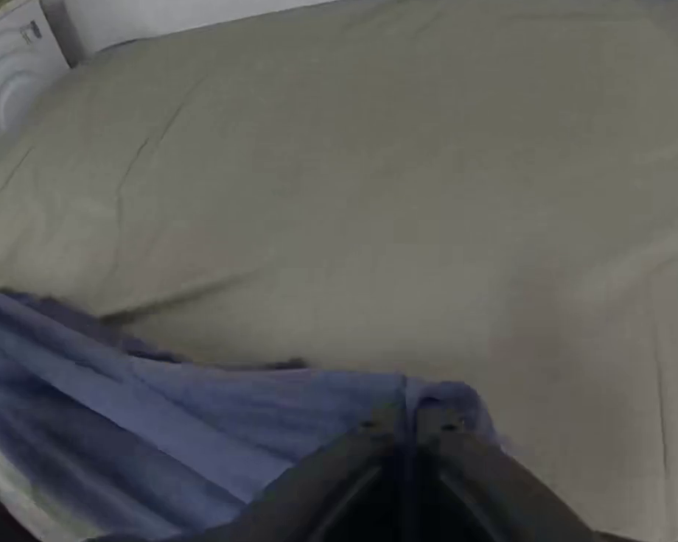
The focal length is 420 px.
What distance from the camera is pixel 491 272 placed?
12.29 inches

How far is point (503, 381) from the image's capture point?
0.854 feet

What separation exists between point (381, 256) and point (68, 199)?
1.667ft

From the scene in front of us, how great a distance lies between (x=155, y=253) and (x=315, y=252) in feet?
0.607

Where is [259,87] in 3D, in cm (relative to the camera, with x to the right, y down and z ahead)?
(-13.7, -28.9, 62.7)

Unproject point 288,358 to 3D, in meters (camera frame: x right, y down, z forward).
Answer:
(-0.039, 0.066, 0.315)

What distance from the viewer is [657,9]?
1.837ft

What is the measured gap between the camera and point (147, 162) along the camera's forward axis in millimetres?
558

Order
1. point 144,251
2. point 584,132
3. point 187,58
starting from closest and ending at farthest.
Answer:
point 584,132 < point 144,251 < point 187,58

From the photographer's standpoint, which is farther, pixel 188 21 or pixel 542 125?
pixel 188 21

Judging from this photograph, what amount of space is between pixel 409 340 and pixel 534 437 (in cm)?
11.1

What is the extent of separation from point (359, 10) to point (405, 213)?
0.682 m

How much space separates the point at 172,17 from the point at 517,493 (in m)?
1.513

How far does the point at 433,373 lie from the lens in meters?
0.279

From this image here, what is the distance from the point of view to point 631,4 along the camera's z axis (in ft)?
1.977

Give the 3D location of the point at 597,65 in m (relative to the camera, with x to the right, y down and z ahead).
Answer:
(0.354, -0.286, 0.457)

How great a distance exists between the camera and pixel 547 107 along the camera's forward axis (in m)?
0.420

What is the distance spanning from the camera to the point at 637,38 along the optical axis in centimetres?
48.7

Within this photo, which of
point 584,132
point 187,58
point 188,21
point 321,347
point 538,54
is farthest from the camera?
point 188,21

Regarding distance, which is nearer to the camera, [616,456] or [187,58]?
[616,456]

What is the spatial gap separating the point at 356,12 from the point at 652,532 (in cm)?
97.2

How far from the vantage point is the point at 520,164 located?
1.227 ft

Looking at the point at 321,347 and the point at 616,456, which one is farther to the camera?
the point at 321,347
